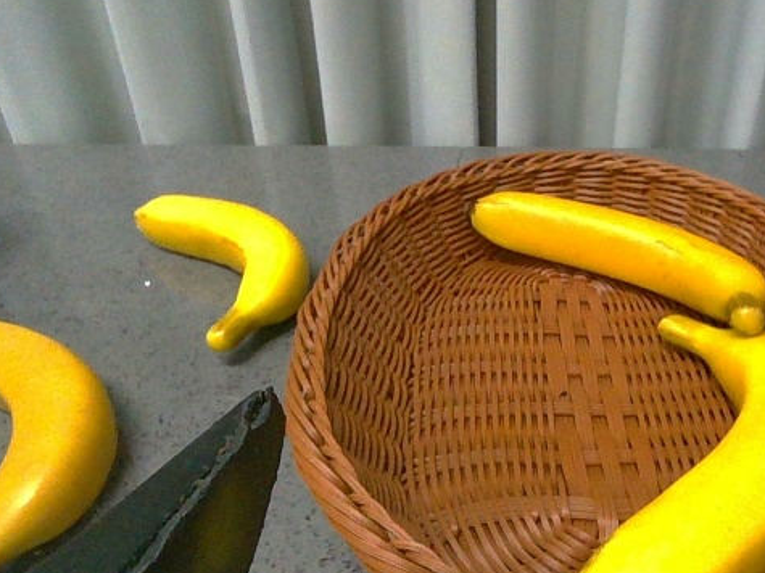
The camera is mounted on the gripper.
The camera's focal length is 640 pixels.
Reading the photo left to right like a line of English text, do you come to the yellow banana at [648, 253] before or after the photo's centre?
after

To look directly at the yellow banana, should a person facing the camera head-on turn right or left?
left

